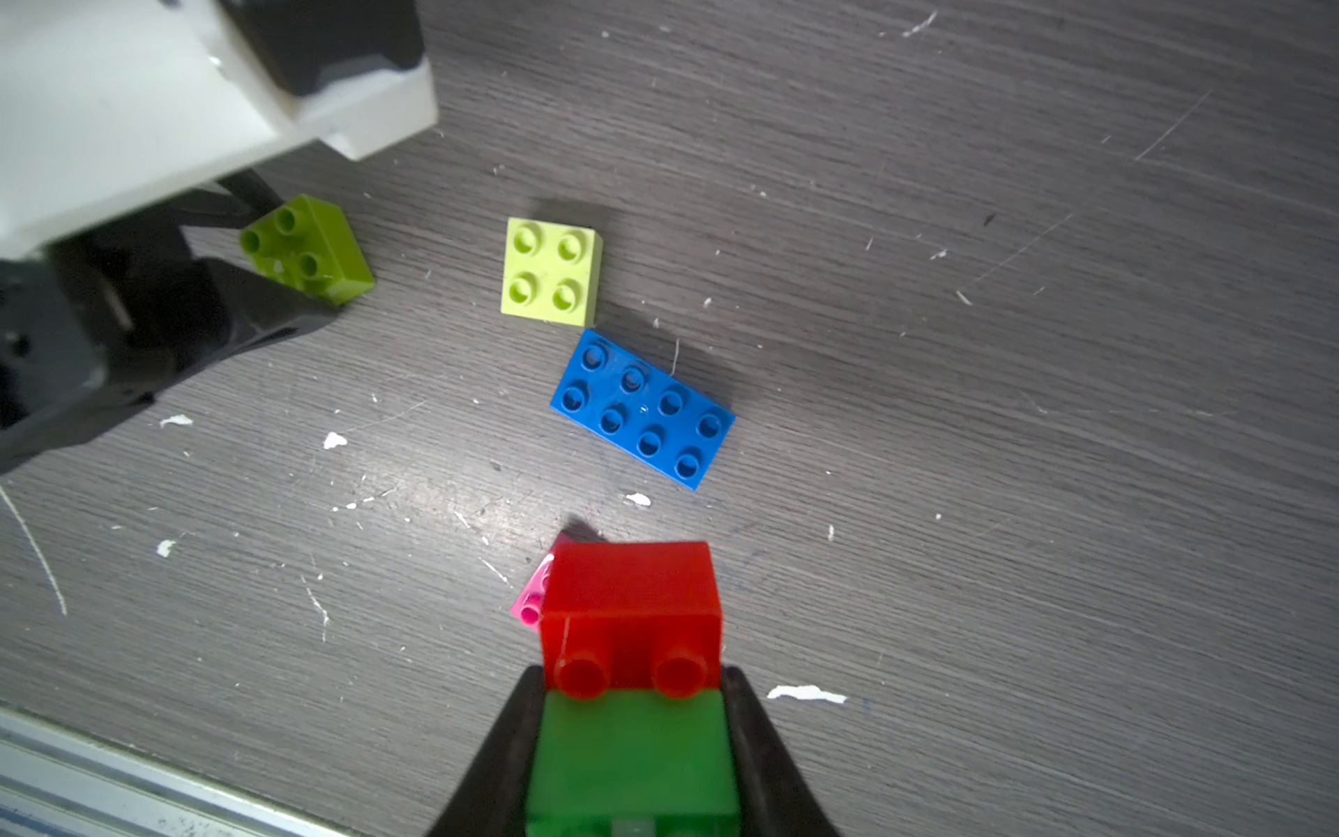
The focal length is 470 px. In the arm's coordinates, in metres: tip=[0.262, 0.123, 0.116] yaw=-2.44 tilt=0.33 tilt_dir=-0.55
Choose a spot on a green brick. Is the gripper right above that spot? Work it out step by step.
Green brick: pixel (631, 755)
Going straight down, the gripper lands at: (677, 510)
Error right in the picture ≈ -0.001 m
Error up in the picture ≈ 0.007 m, after correcting for the viewing angle (in raw pixels, the point is below the landing spot)
Picture right, in the arm's axes = (cos(yaw), sin(yaw)) = (cos(-2.44), sin(-2.44)) = (-0.764, -0.645)
Picture up, in the arm's axes = (-sin(yaw), cos(yaw)) = (0.645, -0.764)
Move = error right × picture right + error up × picture up = -0.001 × (-0.764, -0.645) + 0.007 × (0.645, -0.764) = (0.005, -0.005) m
New position = tip + move = (0.262, 0.123) + (0.005, -0.005) = (0.267, 0.118) m
Length of the move = √(0.005² + (-0.005)²) = 0.007 m
Lined up (within 0.02 m)? 0.007 < 0.02, so yes
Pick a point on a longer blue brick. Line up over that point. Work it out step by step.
Longer blue brick: pixel (641, 406)
Going straight down, the gripper lands at: (677, 510)
Error right in the picture ≈ -0.013 m
Error up in the picture ≈ 0.044 m
Picture right, in the arm's axes = (cos(yaw), sin(yaw)) = (cos(-2.44), sin(-2.44)) = (-0.764, -0.645)
Picture up, in the arm's axes = (-sin(yaw), cos(yaw)) = (0.645, -0.764)
Move = error right × picture right + error up × picture up = -0.013 × (-0.764, -0.645) + 0.044 × (0.645, -0.764) = (0.038, -0.025) m
New position = tip + move = (0.262, 0.123) + (0.038, -0.025) = (0.300, 0.098) m
Length of the move = √(0.038² + (-0.025)²) = 0.045 m
Lined up before moving (within 0.02 m)? 0.045 ≥ 0.02, so no
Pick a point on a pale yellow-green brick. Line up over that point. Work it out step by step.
Pale yellow-green brick: pixel (553, 270)
Going straight down, the gripper lands at: (677, 510)
Error right in the picture ≈ -0.045 m
Error up in the picture ≈ 0.089 m
Picture right, in the arm's axes = (cos(yaw), sin(yaw)) = (cos(-2.44), sin(-2.44)) = (-0.764, -0.645)
Picture up, in the arm's axes = (-sin(yaw), cos(yaw)) = (0.645, -0.764)
Move = error right × picture right + error up × picture up = -0.045 × (-0.764, -0.645) + 0.089 × (0.645, -0.764) = (0.092, -0.039) m
New position = tip + move = (0.262, 0.123) + (0.092, -0.039) = (0.354, 0.084) m
Length of the move = √(0.092² + (-0.039)²) = 0.100 m
Lined up before moving (within 0.02 m)? 0.100 ≥ 0.02, so no
